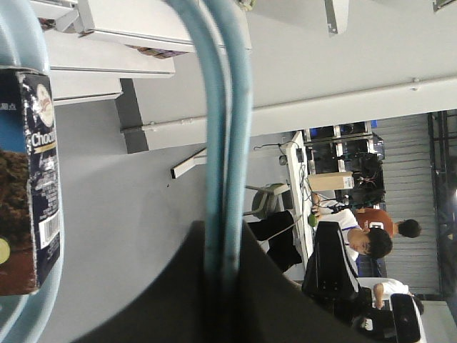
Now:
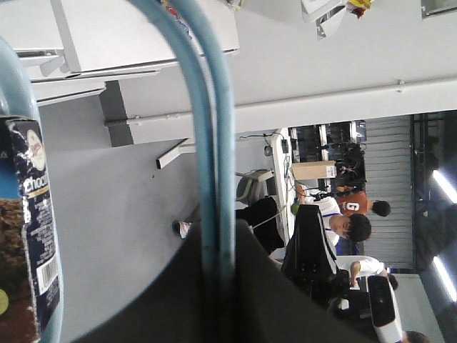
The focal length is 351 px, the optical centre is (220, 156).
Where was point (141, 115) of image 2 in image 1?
[156, 121]
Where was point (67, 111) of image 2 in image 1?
[84, 115]
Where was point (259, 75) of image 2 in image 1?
[272, 77]
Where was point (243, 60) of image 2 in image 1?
[256, 63]
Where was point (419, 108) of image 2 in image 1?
[435, 107]
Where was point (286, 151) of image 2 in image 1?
[301, 160]
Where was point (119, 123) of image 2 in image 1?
[135, 129]
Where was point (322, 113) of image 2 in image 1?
[334, 114]
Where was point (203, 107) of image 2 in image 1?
moved
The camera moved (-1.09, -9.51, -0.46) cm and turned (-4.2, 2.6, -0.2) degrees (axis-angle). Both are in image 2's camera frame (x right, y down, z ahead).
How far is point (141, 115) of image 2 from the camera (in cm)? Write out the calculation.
In image 1: (156, 121)
Lens distortion: small
Without the rotation = (156, 121) rotated by (4.2, -2.6, 0.2) degrees = (139, 94)
Disparity in y = 94 - 115 = -21 px
Pixels from centre = 94 - 156 = -62 px
Depth = (focal length * move down - pixels from centre * move ahead) / disparity = (351 * (-9.51) - (-62) * (-0.46)) / (-21) = (-3338.01 - 28.52) / (-21) = -3366.53 / (-21) = 160.3 cm
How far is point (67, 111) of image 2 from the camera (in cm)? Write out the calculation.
In image 1: (84, 115)
Lens distortion: small
Without the rotation = (84, 115) rotated by (4.2, -2.6, 0.2) degrees = (64, 87)
Disparity in y = 87 - 111 = -24 px
Pixels from centre = 87 - 156 = -69 px
Depth = (focal length * move down - pixels from centre * move ahead) / disparity = (351 * (-9.51) - (-69) * (-0.46)) / (-24) = (-3338.01 - 31.74) / (-24) = -3369.75 / (-24) = 140.4 cm
